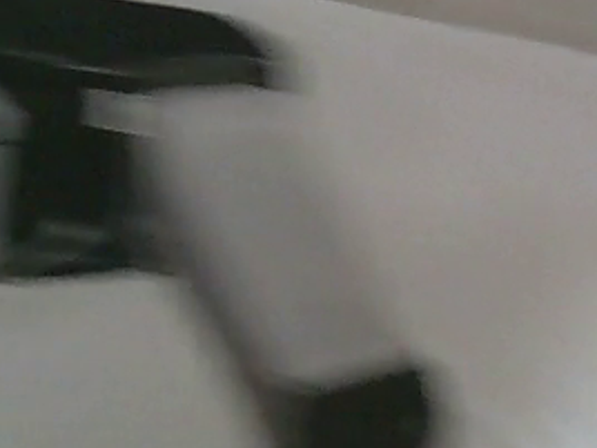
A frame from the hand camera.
Pixel (580, 10) has a depth from the camera of 24.4 cm.
From pixel (353, 299) to pixel (59, 377) it is 6.4 cm.
The z-distance from the camera to pixel (486, 217) is 23.0 cm.
For pixel (59, 377) versus pixel (515, 47), closer to the camera is pixel (59, 377).
